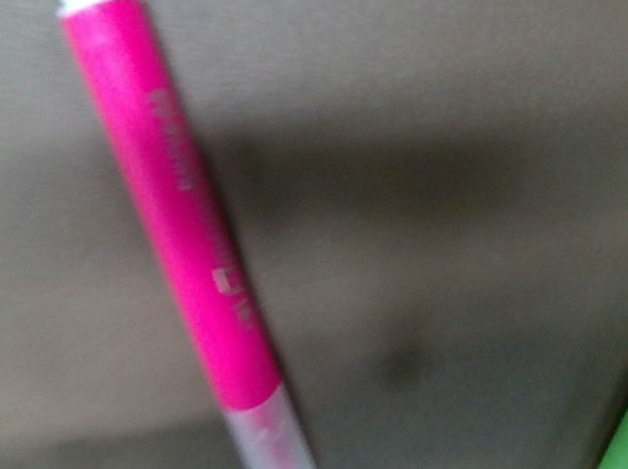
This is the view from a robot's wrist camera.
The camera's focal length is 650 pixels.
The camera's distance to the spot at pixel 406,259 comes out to 15.4 cm.
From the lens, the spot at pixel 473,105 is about 14.5 cm away.
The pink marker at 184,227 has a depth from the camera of 13.8 cm.
